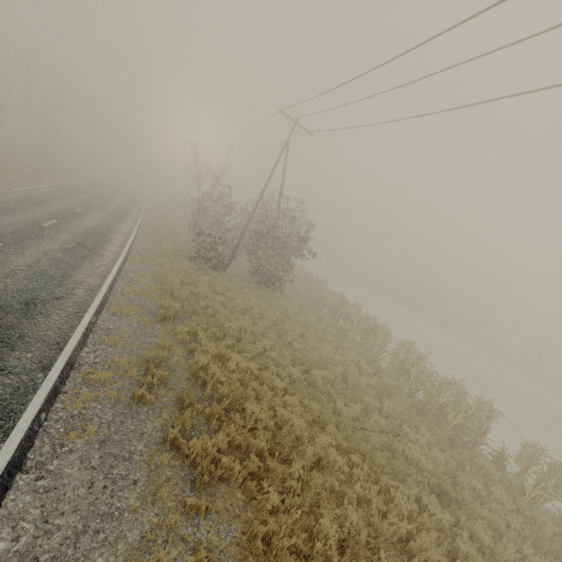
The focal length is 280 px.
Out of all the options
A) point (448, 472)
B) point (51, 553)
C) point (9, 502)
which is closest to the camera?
point (51, 553)

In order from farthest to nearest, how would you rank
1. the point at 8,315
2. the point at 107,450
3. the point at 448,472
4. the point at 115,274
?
the point at 115,274 → the point at 448,472 → the point at 8,315 → the point at 107,450

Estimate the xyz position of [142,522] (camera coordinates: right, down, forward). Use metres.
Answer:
(-2.11, 3.69, 4.29)

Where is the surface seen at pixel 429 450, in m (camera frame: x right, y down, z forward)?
(5.06, 5.75, 9.55)

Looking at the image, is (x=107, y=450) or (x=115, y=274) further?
(x=115, y=274)

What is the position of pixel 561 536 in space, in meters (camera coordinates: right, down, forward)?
(7.54, 6.87, 7.55)

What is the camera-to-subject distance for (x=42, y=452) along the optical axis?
4.59 m

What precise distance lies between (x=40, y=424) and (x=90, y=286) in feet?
20.5

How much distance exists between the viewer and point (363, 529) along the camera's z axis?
5684mm

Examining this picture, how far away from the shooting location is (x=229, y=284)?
57.2 feet

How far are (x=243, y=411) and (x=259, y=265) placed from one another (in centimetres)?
1190

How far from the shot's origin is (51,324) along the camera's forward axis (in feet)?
24.1

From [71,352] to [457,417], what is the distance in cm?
1280

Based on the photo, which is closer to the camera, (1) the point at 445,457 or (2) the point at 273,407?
(2) the point at 273,407

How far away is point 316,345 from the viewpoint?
13.3 m

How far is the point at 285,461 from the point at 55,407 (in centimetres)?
504

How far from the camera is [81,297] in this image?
9.22 m

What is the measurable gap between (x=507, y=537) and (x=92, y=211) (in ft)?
87.5

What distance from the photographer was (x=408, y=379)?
43.5 ft

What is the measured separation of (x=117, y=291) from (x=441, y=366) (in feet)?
75.3

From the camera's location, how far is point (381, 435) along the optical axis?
8.83 m

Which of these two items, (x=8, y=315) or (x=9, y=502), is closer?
(x=9, y=502)
